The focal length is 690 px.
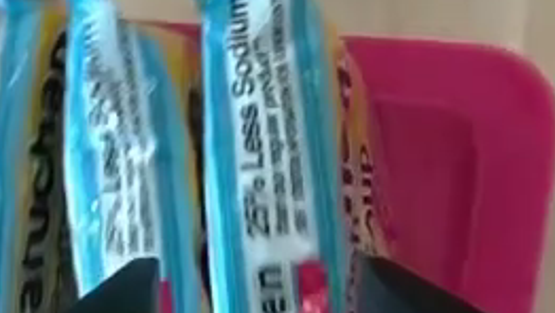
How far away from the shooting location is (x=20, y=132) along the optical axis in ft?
0.420

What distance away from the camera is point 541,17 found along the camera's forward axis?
21.9 cm

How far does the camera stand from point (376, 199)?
0.131 m

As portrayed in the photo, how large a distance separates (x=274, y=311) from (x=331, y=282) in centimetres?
1.0

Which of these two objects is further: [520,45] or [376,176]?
[520,45]

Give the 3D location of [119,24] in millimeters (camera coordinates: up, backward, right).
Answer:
(24, -125, -29)

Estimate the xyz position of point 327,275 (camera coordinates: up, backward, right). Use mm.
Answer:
(-19, -112, 8)

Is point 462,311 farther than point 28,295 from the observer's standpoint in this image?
No

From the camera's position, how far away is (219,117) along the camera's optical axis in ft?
0.383

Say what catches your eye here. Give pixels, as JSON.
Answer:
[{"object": "pink bin", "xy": [469, 149]}]

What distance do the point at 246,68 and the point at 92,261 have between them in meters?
0.046

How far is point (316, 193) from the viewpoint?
113 millimetres

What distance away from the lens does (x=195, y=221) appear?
122 millimetres

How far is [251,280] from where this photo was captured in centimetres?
11.1

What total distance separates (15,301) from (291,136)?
63 millimetres

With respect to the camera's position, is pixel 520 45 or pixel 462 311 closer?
pixel 462 311

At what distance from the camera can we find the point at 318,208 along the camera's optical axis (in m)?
0.113

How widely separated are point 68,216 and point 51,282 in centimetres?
1.5
